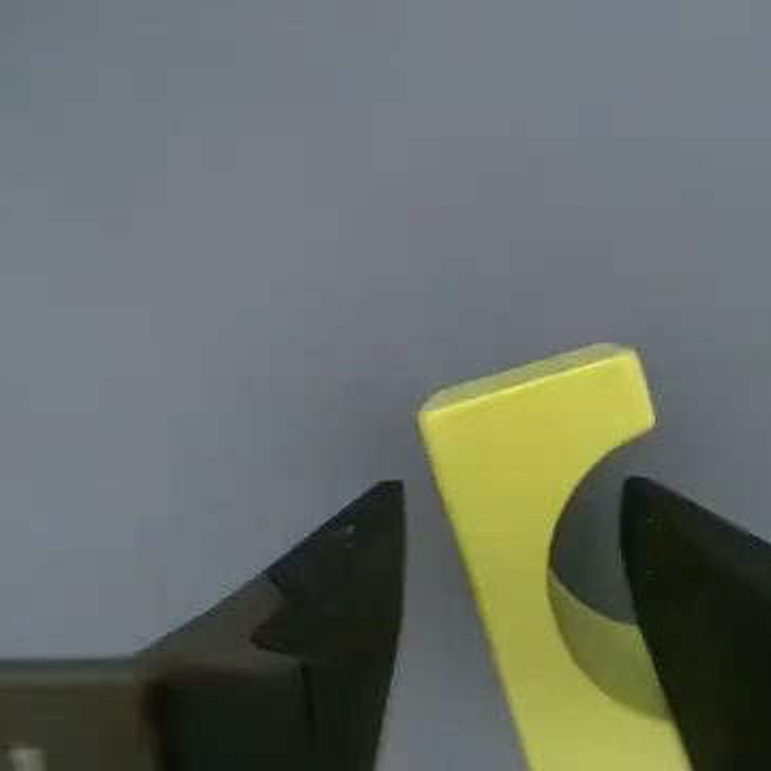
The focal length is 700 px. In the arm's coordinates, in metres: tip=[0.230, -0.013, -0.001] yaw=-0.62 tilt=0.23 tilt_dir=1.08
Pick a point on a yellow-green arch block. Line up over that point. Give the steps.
Yellow-green arch block: pixel (532, 534)
Where the gripper would land: (511, 513)
Gap right in the picture ≈ 0.001 m
Gap up in the picture ≈ 0.003 m
Picture right, in the arm's axes = (cos(yaw), sin(yaw)) = (cos(-0.62), sin(-0.62)) = (0.814, -0.581)
Picture up, in the arm's axes = (-sin(yaw), cos(yaw)) = (0.581, 0.814)
Move = gap right × picture right + gap up × picture up = 0.001 × (0.814, -0.581) + 0.003 × (0.581, 0.814) = (0.003, 0.002) m
New position = tip + move = (0.230, -0.013) + (0.003, 0.002) = (0.233, -0.011) m
Length of the move = √(0.003² + 0.002²) = 0.004 m
Lined up before the move (within 0.02 m)? 0.004 < 0.02, so yes
